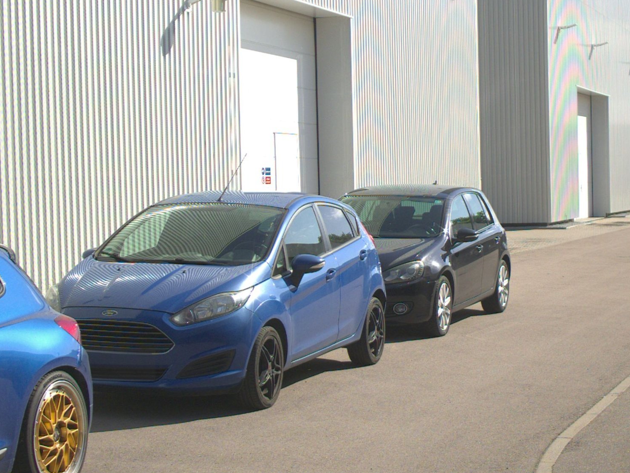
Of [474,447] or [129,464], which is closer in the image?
[129,464]

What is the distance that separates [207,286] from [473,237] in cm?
563

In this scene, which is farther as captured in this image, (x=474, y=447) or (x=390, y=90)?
(x=390, y=90)

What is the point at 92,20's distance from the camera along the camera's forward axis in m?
17.0

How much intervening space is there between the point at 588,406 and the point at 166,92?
381 inches

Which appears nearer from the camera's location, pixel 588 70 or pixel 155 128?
pixel 155 128

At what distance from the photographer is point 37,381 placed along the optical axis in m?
6.97

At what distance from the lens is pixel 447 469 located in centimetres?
800

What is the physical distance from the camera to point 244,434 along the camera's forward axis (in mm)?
9119

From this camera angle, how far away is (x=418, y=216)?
56.2ft

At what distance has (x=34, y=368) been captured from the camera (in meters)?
6.89

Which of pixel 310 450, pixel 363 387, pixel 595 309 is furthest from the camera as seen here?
pixel 595 309

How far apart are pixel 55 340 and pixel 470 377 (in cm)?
536

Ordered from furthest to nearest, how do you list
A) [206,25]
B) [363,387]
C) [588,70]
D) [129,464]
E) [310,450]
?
[588,70] → [206,25] → [363,387] → [310,450] → [129,464]

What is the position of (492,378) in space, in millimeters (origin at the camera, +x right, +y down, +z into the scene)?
(1435, 1141, 11764)

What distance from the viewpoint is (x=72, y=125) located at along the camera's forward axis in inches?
651

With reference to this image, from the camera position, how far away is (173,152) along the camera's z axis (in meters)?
18.9

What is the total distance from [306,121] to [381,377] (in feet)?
45.2

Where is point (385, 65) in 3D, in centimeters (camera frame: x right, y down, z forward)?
(132, -317, 2721)

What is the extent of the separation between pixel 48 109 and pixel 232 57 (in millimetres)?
5004

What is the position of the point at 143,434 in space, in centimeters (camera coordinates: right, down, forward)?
(-108, 124, 922)

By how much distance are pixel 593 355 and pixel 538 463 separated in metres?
5.21

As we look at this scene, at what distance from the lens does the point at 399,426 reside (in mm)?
9487
